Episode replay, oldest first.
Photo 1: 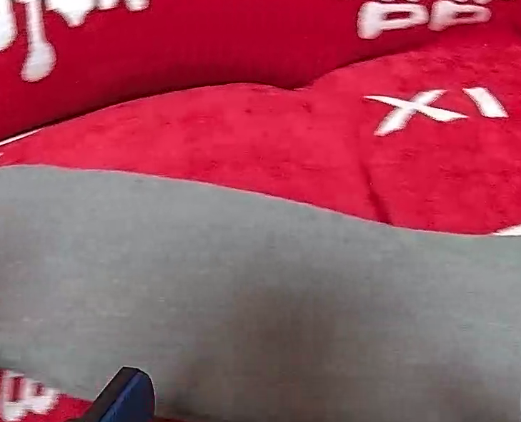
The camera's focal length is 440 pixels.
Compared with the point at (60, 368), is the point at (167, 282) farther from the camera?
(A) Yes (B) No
(A)
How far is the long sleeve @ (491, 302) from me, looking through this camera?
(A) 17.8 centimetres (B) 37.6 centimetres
(A)
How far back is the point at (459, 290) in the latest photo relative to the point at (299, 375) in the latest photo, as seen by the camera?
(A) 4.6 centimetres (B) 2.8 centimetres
(B)
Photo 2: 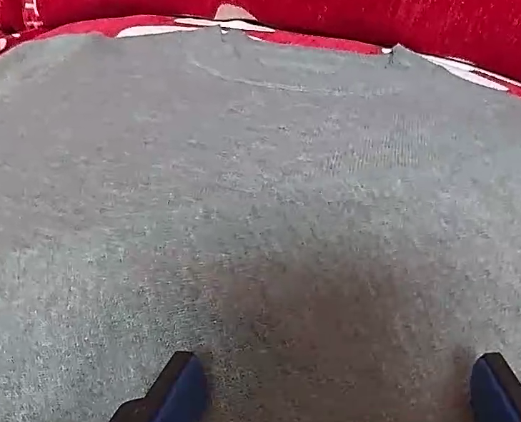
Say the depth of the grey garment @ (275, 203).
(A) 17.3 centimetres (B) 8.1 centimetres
(A)
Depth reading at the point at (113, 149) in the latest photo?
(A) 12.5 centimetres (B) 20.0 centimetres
(B)
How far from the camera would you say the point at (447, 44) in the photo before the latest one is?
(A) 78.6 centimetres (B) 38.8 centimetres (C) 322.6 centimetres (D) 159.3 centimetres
(B)
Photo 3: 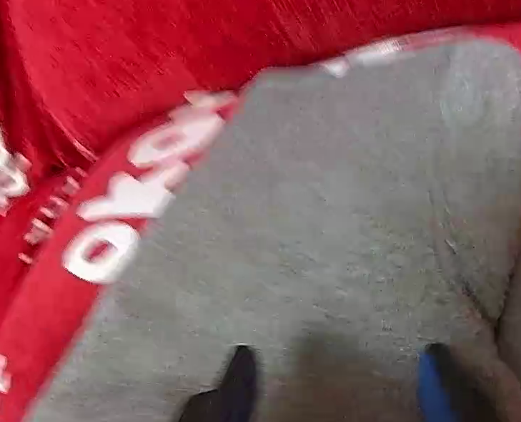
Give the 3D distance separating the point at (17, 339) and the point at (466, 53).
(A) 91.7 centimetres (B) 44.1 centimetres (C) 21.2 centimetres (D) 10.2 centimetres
(B)
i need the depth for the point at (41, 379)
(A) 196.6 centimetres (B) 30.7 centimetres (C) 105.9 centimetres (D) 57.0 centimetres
(B)
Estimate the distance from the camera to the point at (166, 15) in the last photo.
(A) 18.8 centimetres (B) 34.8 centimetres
(B)
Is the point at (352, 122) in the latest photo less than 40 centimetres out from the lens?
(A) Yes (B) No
(A)
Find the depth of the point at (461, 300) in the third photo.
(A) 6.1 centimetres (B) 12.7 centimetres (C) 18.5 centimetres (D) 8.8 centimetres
(B)
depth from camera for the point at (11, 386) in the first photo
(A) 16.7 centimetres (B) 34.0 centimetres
(A)
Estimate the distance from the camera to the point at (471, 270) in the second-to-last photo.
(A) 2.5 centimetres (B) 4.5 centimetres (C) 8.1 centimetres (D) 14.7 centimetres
(D)
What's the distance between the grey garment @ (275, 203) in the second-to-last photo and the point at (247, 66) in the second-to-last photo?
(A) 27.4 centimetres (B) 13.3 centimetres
(B)
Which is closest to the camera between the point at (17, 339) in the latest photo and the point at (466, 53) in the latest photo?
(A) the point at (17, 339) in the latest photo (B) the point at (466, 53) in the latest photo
(B)
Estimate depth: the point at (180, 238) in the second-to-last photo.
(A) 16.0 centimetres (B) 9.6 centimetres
(A)
